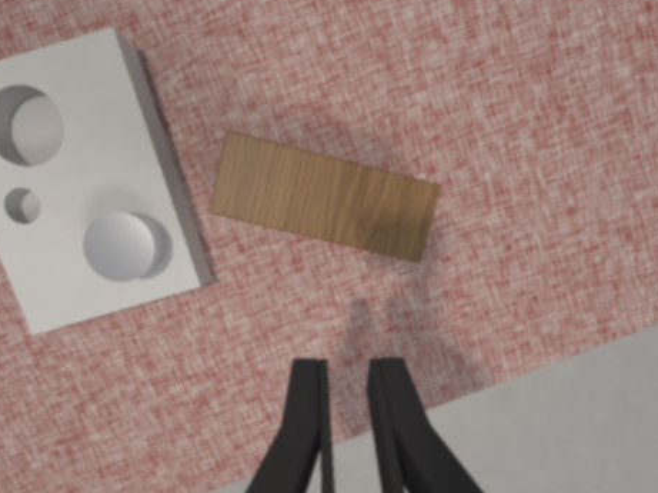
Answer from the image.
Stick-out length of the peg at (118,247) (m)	0.017
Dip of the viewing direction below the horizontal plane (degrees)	83
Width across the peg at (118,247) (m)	0.034
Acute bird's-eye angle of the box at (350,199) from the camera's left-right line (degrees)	14
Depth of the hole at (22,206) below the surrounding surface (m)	0.010
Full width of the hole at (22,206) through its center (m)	0.018
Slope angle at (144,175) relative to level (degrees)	0
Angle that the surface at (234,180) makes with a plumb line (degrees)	90
